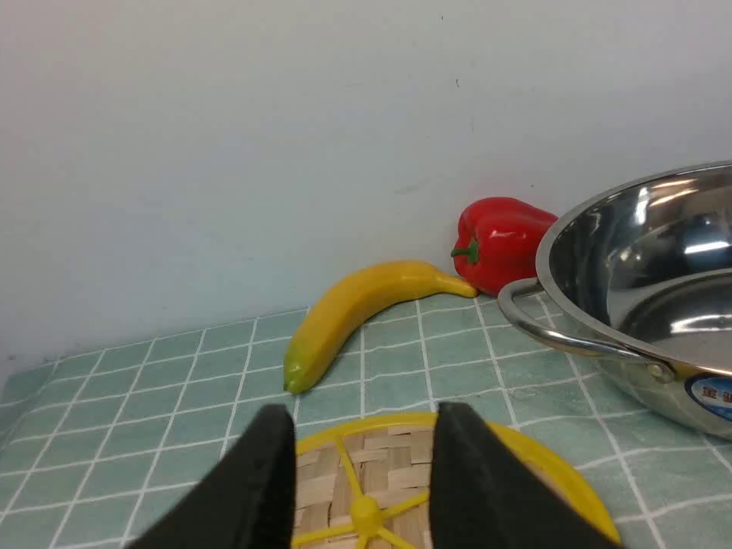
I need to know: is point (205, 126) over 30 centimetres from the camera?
yes
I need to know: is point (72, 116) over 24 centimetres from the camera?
yes
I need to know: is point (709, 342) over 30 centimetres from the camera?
yes
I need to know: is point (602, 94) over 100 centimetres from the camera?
no
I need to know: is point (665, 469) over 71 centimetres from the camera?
no
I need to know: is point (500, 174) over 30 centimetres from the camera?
yes
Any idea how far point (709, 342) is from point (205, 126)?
~39.1 centimetres
